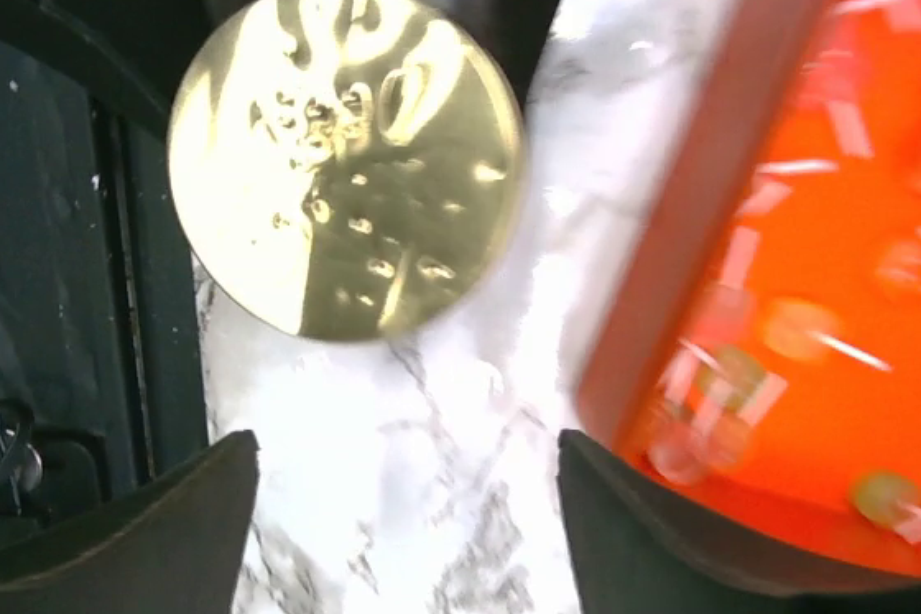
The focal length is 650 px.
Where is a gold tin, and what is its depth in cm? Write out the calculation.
Pixel: (346, 134)
Edge pixels: (170, 161), (520, 161)
Size in the image = 520 - 170 = 350 px
Physical size ≈ 8.0 cm
Distance from the camera = focal length · physical size / size in the image = 650 · 8.0 / 350 = 14.9 cm
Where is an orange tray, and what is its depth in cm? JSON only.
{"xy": [777, 339], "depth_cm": 22.5}
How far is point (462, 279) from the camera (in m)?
0.155
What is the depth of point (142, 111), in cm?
15.8
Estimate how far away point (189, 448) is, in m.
0.256
